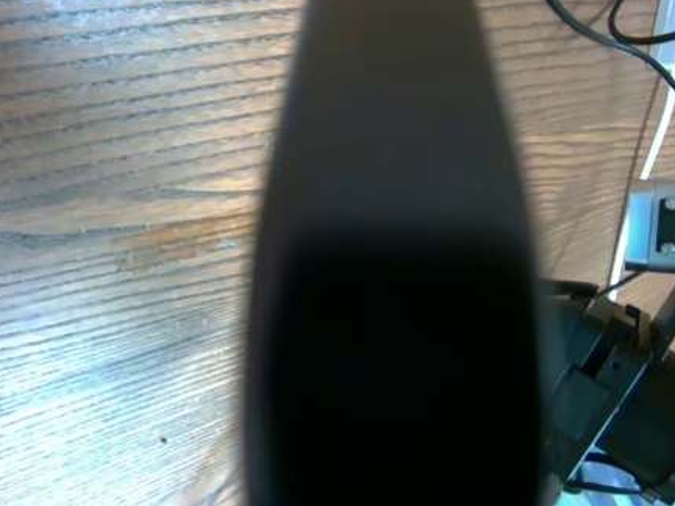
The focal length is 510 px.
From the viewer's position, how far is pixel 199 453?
0.27 meters

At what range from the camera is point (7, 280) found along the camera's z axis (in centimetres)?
18.9

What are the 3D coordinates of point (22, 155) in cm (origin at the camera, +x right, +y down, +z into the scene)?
(-10.7, -3.3, 17.9)

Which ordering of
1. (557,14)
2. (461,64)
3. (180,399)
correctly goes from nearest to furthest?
(180,399), (461,64), (557,14)

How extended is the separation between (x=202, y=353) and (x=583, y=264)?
36.5 cm

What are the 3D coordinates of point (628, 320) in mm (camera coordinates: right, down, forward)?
(129, 30, 217)

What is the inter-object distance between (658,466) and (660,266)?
0.08 metres

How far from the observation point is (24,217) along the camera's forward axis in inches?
7.30

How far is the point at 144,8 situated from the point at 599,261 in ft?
1.47

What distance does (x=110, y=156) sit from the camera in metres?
0.20

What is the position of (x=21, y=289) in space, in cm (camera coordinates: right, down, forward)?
(-11.7, 1.4, 19.3)

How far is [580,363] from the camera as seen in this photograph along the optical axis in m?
0.21

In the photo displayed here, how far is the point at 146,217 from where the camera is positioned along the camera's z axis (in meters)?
0.21

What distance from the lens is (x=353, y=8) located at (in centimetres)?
23.1

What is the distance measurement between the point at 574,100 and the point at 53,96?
0.33 m

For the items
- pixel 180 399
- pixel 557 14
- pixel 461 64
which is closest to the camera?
pixel 180 399

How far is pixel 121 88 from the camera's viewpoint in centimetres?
18.9

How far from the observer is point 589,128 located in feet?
1.27

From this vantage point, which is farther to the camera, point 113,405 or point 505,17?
point 505,17

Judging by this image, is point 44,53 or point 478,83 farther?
point 478,83

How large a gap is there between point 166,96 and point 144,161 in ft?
0.09

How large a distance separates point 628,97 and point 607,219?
0.364ft

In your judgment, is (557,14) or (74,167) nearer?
(74,167)
